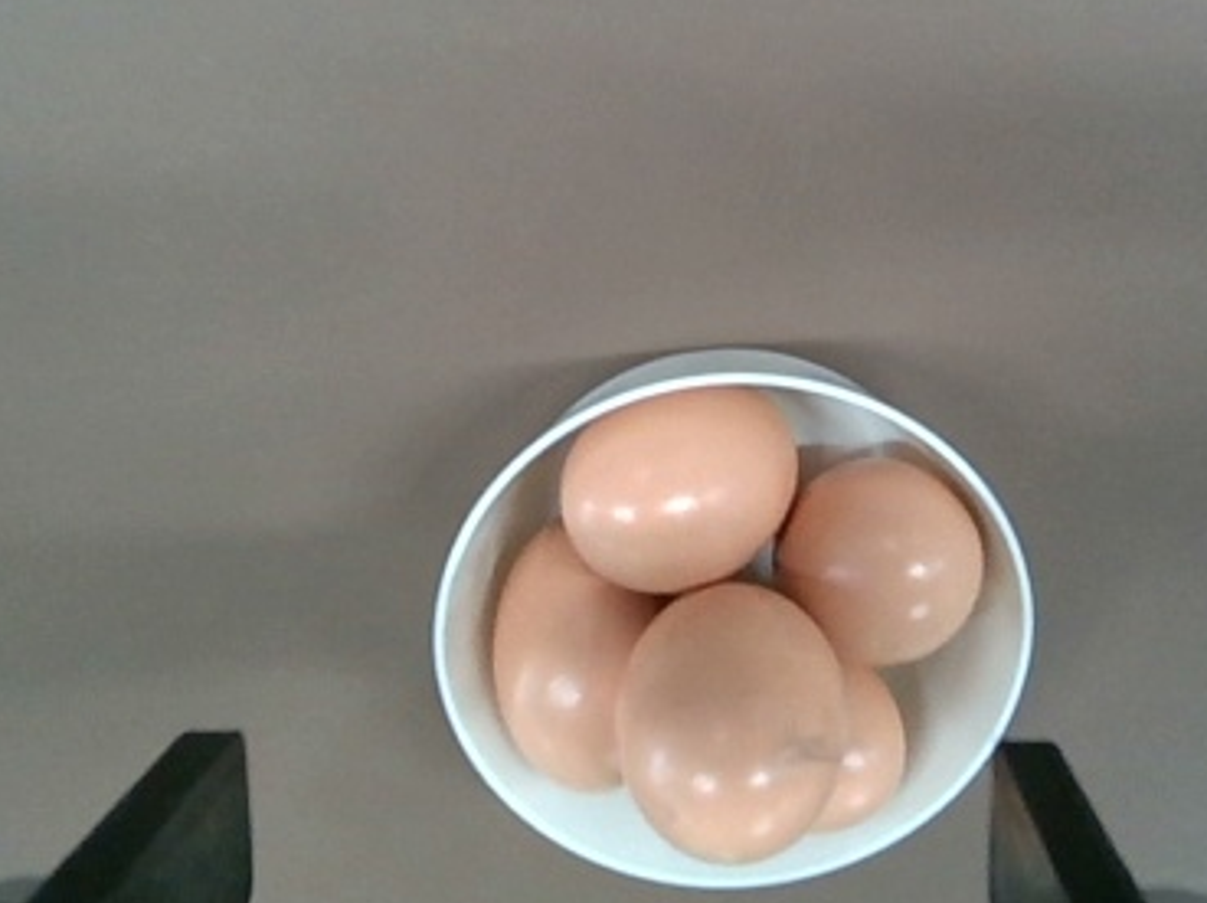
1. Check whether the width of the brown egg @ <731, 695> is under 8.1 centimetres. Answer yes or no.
yes
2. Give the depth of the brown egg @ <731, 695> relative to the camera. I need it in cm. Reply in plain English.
The camera depth at the brown egg @ <731, 695> is 22.2 centimetres.
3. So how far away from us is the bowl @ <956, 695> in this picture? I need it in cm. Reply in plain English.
The camera sees the bowl @ <956, 695> at a depth of 26.7 centimetres.
